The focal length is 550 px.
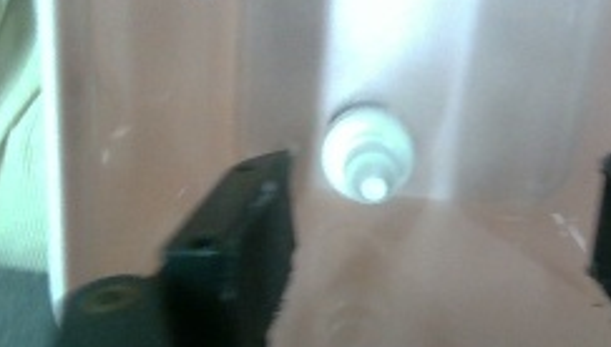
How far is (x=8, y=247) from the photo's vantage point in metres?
0.303

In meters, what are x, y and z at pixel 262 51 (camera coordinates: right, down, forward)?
(-0.016, -0.048, 0.221)

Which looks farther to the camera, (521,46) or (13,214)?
(13,214)

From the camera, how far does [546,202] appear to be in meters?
0.227

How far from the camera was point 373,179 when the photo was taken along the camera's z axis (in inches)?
8.53

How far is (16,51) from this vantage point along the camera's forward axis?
0.241 m

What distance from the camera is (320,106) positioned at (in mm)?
225

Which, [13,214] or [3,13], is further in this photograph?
[13,214]

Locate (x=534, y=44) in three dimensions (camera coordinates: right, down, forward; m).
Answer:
(0.091, -0.052, 0.207)

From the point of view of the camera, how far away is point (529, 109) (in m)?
0.215

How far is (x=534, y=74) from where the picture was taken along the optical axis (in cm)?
21.1

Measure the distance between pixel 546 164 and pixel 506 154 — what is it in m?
0.018

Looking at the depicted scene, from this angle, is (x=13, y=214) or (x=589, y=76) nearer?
(x=589, y=76)

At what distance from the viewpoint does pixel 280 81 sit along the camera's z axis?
0.733ft

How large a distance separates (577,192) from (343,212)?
10.3 centimetres

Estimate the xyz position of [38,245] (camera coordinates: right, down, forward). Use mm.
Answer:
(-131, 36, 297)

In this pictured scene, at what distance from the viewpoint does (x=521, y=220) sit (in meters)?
0.229

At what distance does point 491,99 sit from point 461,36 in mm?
29

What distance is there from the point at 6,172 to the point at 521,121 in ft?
0.771

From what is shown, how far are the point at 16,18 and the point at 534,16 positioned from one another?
20.5 cm

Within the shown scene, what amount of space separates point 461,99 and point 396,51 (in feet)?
0.109
